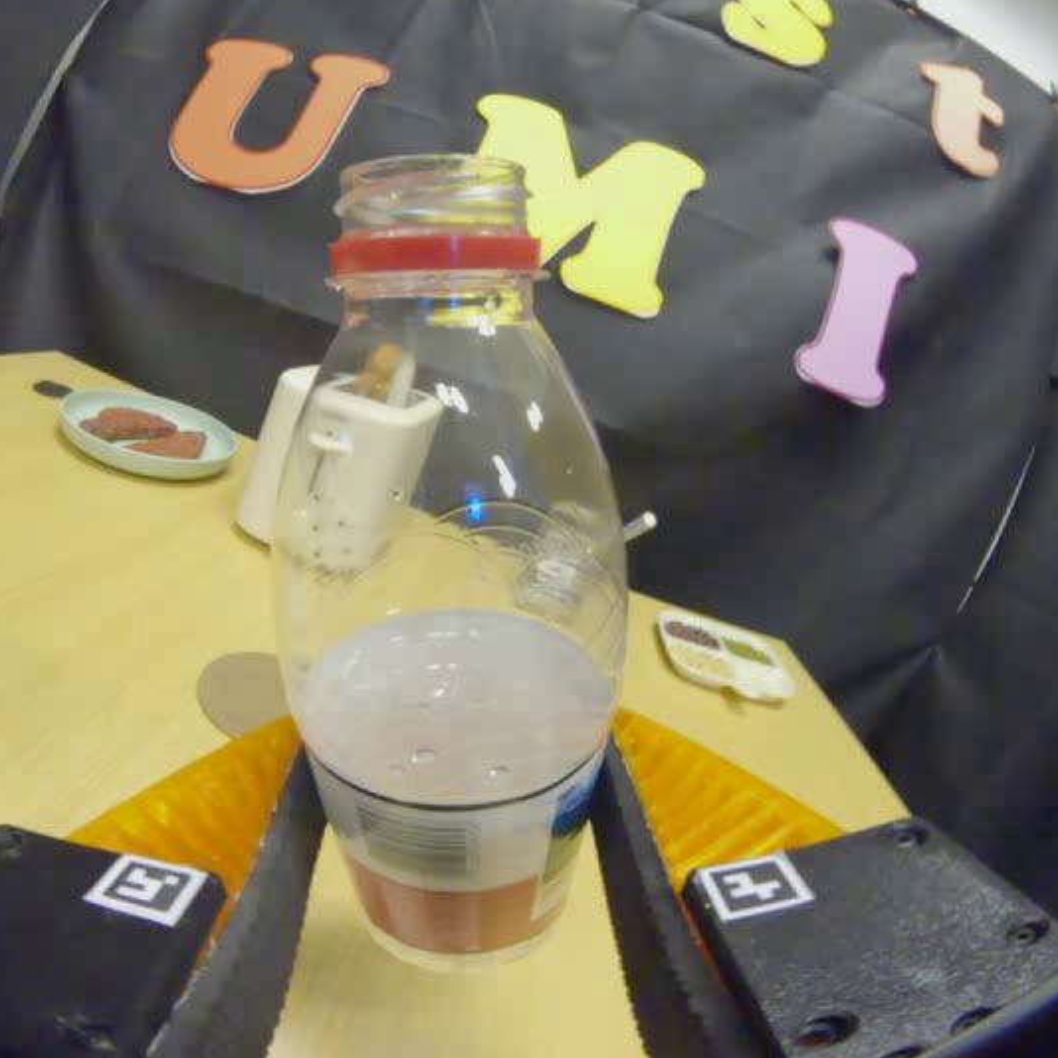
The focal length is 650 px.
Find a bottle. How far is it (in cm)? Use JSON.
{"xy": [446, 508], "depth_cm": 8.6}
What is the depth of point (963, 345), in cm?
76.0
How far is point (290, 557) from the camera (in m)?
0.096
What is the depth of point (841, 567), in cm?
82.8
